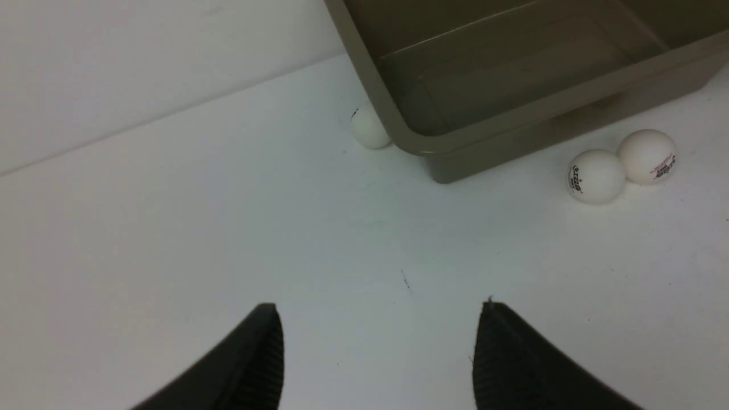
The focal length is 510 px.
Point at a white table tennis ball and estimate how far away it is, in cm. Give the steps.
Pixel: (596, 174)
Endpoints: (596, 150), (596, 204)
Apparent span = 204 - 150 = 54 px
Physical span ≈ 4.0 cm
Depth = focal length · physical span / apparent span = 510 · 4.0 / 54 = 37.8 cm
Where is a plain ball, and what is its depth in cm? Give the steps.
Pixel: (368, 130)
Endpoints: (357, 109), (377, 148)
Apparent span = √((377 - 357)² + (148 - 109)²) = 44 px
Physical span ≈ 3.7 cm
Depth = focal length · physical span / apparent span = 510 · 3.7 / 44 = 42.9 cm
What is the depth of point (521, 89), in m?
0.46
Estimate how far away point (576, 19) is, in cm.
50.2
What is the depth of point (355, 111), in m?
0.44
